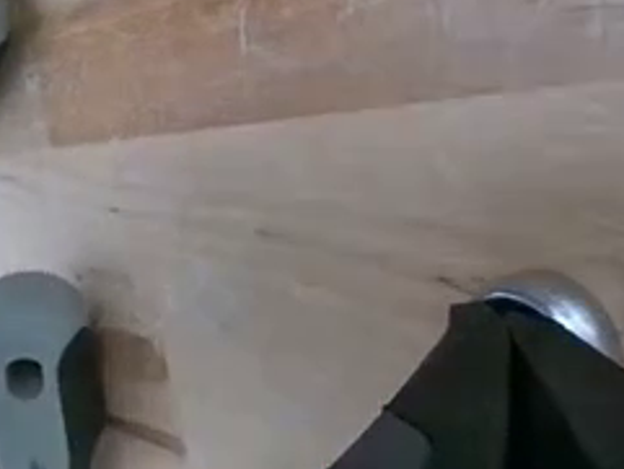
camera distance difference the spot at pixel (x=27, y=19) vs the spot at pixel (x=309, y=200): 4.9 cm
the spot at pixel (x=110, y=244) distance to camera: 17.2 cm
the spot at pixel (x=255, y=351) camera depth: 14.5 cm
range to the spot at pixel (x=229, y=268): 14.6 cm
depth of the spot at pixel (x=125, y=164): 16.2 cm
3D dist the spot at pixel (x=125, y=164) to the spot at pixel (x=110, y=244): 1.9 cm
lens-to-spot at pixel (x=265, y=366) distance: 14.4 cm
